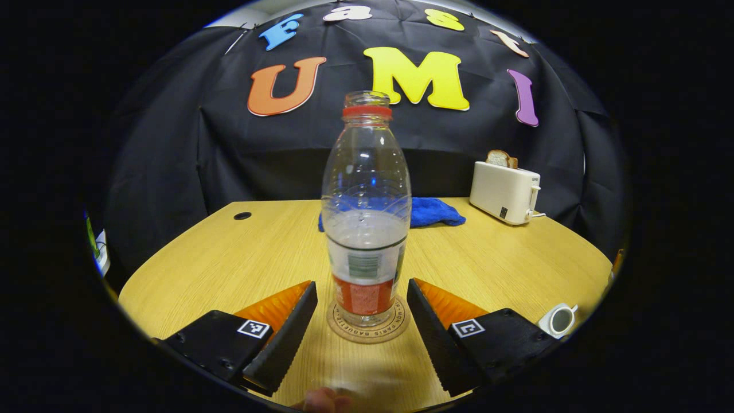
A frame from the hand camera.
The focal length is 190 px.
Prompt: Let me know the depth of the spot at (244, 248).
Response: 0.275 m.

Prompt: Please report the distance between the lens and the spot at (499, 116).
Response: 0.449 m.

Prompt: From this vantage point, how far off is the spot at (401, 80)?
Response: 0.405 m.

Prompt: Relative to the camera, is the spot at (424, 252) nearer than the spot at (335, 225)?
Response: No.

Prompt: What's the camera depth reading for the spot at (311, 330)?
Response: 0.141 m.

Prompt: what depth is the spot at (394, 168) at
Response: 0.096 m.

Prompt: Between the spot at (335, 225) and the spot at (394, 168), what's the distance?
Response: 0.049 m.

